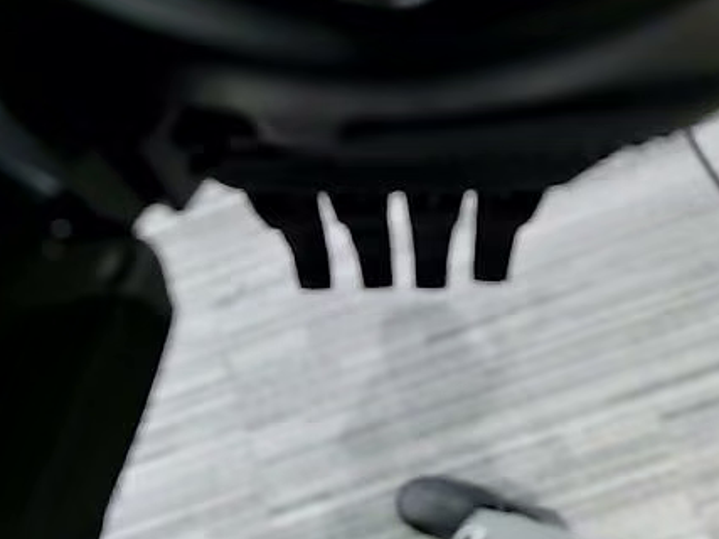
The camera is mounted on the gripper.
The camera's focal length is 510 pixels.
what is distance of the spot at pixel 224,103 to the camera
Report lengths in m. Answer: About 0.061 m.
If I'm looking through this camera, how far away is the spot at pixel 438,162 in m? Answer: About 0.071 m.
Do you think the spot at pixel 583,524 or the spot at pixel 154,405 is closer to the camera? Answer: The spot at pixel 583,524.
Between the spot at pixel 275,428 and the spot at pixel 583,524, what's the distance in m? Answer: About 0.394 m.
At what distance from the camera does the spot at pixel 275,428 appear in m? Answer: About 0.666 m.
